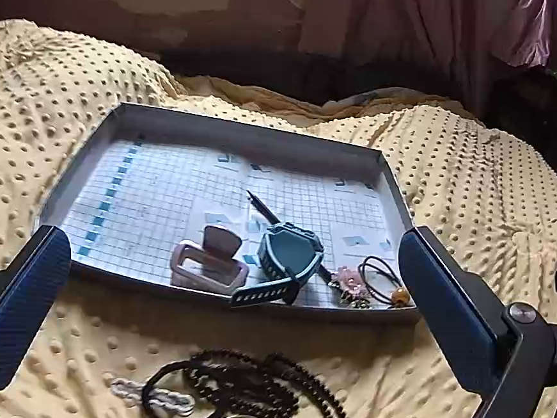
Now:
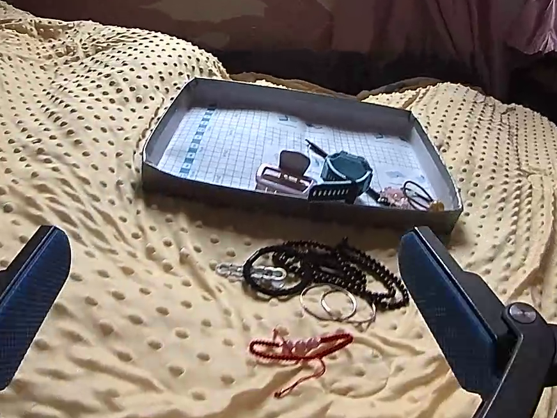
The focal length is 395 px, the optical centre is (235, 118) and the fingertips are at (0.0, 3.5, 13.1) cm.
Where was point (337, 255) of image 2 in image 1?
[265, 374]
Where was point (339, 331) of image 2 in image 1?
out of view
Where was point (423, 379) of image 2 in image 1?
out of view
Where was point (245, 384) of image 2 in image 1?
out of view
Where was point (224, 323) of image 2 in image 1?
out of view
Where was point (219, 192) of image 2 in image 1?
[124, 281]
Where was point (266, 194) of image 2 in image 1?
[181, 290]
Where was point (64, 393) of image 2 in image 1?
out of view
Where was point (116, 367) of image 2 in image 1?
out of view
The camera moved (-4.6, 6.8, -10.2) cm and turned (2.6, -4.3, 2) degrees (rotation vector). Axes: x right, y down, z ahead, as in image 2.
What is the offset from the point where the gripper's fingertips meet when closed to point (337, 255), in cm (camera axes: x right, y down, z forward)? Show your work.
In image 1: (265, 374)
Lens distortion: too large to triangulate
Estimated depth ~ 33.0 cm
Right of the camera ~ 9.2 cm
Down from the camera ~ 12.2 cm
Offset = (right, down, depth) - fingertips = (9.2, 12.2, 33.0) - (0.0, 3.5, 13.1) = (9.2, 8.7, 19.9) cm
Between the fingers? no
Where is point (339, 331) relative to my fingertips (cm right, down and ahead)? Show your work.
In image 1: out of view, so can't triangulate
Estimated depth ~ 24.2 cm
Right of the camera ~ 7.3 cm
Down from the camera ~ 15.0 cm
Offset = (right, down, depth) - fingertips = (7.3, 15.0, 24.2) - (0.0, 3.5, 13.1) = (7.3, 11.5, 11.1) cm
Between the fingers? no
